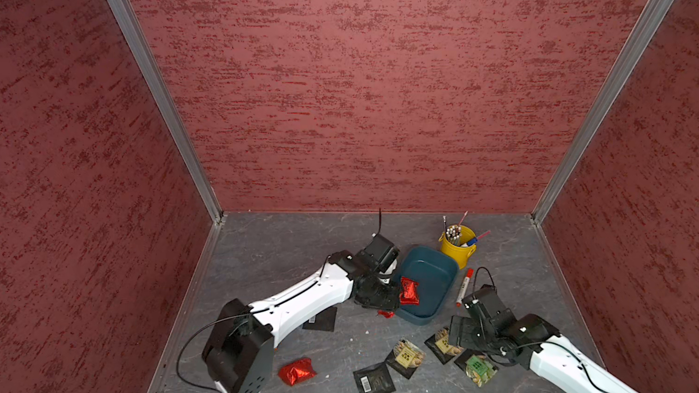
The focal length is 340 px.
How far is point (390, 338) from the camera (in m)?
0.934
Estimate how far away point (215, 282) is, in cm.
105.4
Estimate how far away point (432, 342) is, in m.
0.922
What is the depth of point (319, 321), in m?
0.958
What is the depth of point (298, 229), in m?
1.191
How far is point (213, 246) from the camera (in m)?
1.165
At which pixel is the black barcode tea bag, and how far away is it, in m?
(373, 381), 0.858 m
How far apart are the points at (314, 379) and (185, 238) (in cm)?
60.6
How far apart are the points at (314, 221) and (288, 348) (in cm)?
47.6
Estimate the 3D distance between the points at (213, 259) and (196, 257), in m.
0.079
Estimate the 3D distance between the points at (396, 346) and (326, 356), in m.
0.192
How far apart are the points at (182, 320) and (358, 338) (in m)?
0.536
